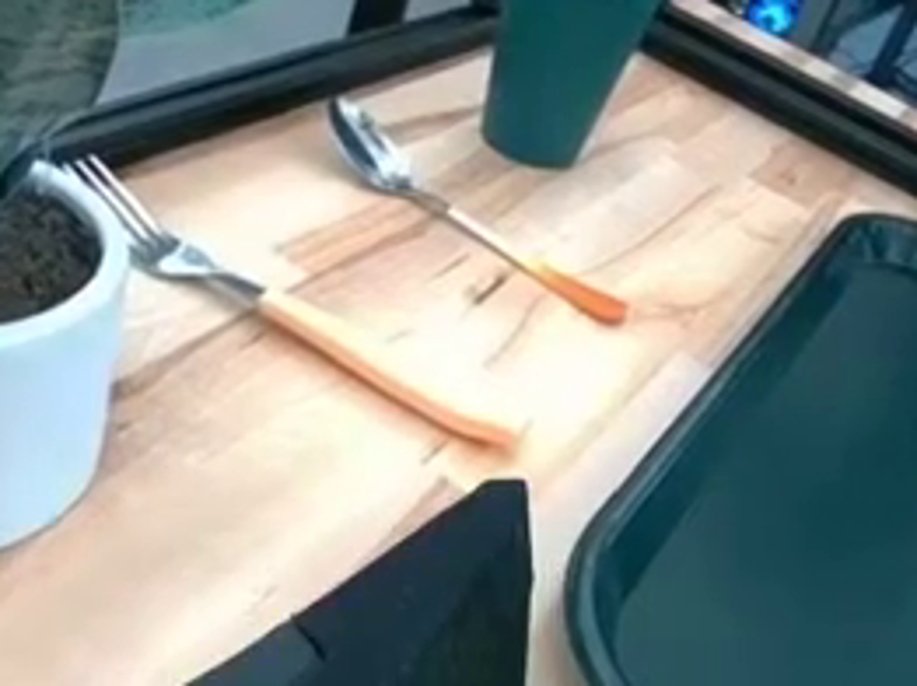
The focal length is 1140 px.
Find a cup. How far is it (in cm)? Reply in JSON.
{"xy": [582, 5], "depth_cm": 55.4}
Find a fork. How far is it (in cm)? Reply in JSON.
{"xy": [169, 257], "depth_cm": 43.7}
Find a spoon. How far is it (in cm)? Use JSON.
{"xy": [379, 159], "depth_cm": 53.7}
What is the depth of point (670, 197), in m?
0.642
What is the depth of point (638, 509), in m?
0.388
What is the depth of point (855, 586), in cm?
42.4
